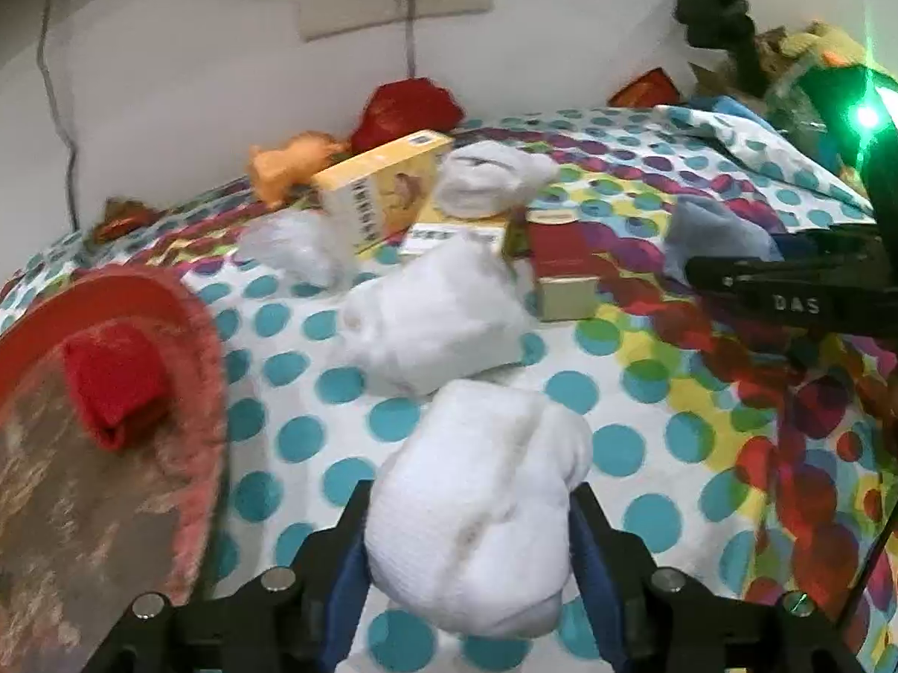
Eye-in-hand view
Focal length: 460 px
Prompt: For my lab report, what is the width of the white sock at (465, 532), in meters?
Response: 0.044m, roughly.

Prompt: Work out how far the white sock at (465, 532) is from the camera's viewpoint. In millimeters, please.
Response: That's 89mm.

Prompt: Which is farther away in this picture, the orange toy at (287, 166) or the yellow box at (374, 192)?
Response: The orange toy is the farther one.

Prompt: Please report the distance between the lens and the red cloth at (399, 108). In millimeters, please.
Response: It's 321mm away.

